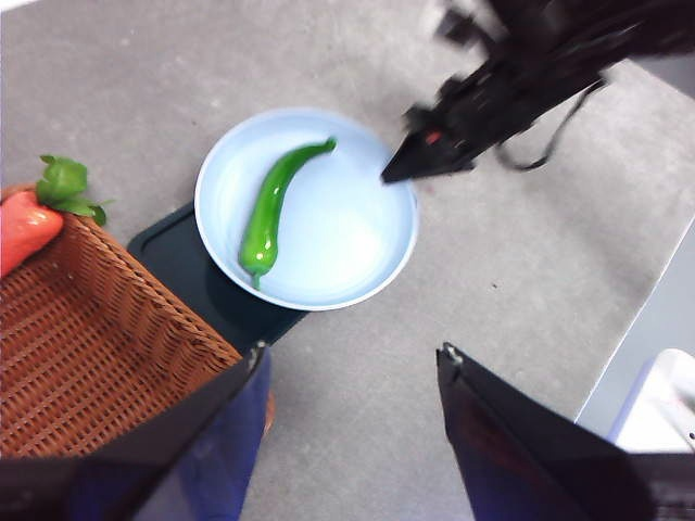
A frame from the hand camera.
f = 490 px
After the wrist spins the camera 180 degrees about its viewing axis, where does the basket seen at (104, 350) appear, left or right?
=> right
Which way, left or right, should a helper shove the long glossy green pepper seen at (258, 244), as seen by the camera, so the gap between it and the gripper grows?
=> left
